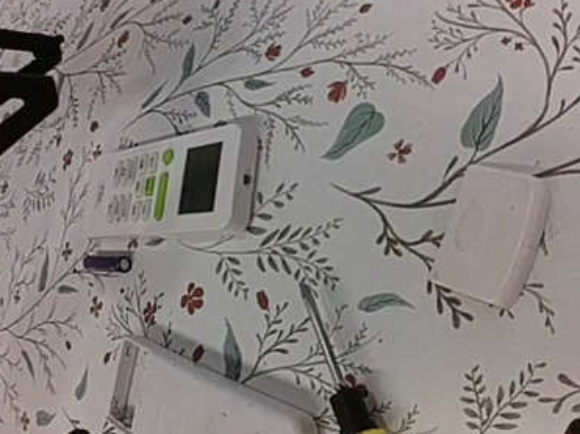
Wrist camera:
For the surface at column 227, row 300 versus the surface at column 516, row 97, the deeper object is the surface at column 227, row 300.
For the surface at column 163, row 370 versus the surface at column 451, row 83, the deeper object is the surface at column 163, row 370.
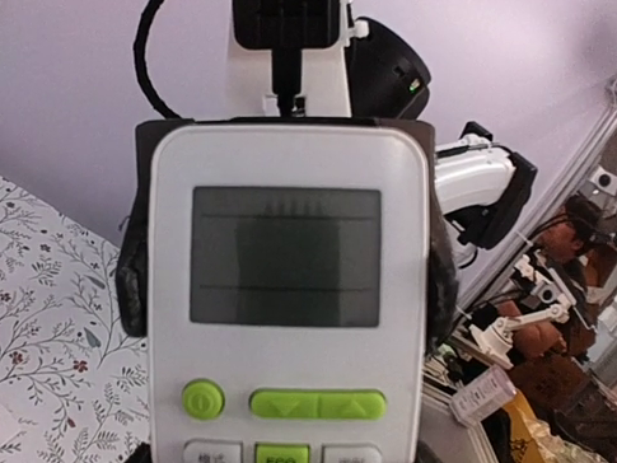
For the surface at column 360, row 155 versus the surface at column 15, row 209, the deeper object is the surface at column 15, row 209.
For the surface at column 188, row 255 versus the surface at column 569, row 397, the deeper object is the surface at column 569, row 397.
